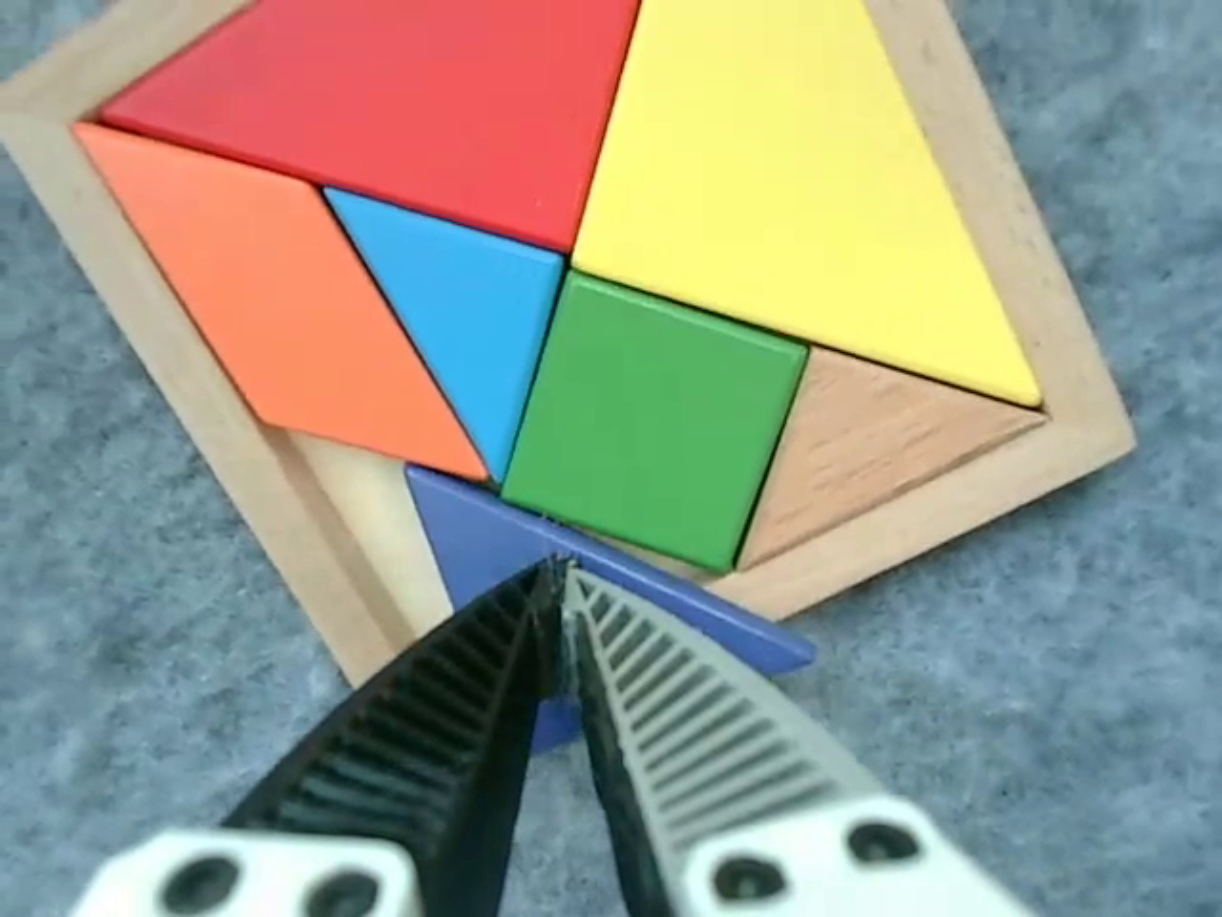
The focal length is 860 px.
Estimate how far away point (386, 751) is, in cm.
9.0
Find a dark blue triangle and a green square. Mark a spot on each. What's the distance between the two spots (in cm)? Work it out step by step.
Dark blue triangle: at (716, 616), depth ≈ 12.7 cm
Green square: at (650, 423), depth ≈ 12.3 cm
Gap across the image ≈ 3.0 cm
Depth gap = 12.7 − 12.3 = 0.4 cm
Distance = √(gap across the image² + depth gap²) = √(3.0² + 0.4²) = 3.0 cm
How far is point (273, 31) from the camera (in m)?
0.116
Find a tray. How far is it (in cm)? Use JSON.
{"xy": [273, 480], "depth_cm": 13.0}
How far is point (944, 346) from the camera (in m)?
0.118
